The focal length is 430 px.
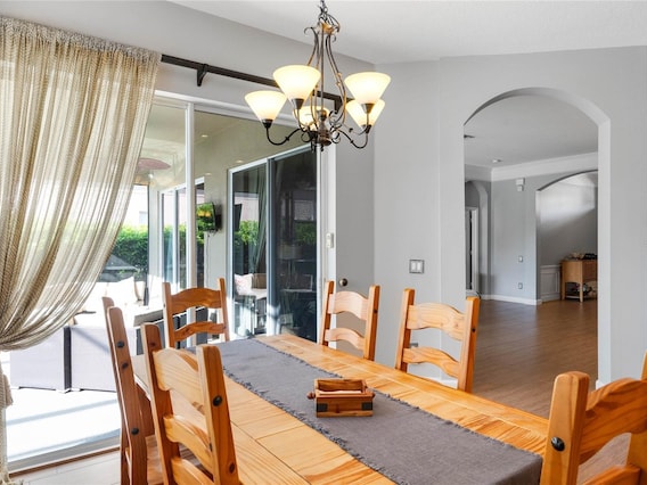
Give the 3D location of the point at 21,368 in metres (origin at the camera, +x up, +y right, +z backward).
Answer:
(-0.75, -1.80, -2.53)

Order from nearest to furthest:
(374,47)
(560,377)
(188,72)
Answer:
(560,377) → (188,72) → (374,47)

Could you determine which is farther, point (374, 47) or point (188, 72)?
point (374, 47)

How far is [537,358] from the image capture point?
185 inches

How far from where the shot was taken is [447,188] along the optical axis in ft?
11.9

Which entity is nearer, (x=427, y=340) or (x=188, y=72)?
(x=188, y=72)

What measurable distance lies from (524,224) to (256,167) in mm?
6790

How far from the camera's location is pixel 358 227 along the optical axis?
3.67m

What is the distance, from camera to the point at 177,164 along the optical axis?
2897 millimetres

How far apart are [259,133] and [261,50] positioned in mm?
609

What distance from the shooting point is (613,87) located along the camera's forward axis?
345cm

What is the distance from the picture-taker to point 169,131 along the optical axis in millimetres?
2850

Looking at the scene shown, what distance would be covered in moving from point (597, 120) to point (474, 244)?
6.05 meters

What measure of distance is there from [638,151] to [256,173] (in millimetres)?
3046

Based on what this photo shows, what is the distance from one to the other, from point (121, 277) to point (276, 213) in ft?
4.37

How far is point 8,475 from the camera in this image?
2.22 m

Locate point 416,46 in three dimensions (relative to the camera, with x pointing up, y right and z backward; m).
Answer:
(1.56, 0.73, -3.39)

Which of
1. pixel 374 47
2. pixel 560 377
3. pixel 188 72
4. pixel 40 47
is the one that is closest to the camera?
pixel 560 377

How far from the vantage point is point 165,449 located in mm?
1165

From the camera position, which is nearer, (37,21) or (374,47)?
(37,21)

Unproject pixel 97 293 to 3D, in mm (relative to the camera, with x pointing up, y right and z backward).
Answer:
(-309, -1378, -2596)

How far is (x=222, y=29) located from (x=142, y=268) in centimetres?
173

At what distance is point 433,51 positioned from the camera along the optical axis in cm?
351
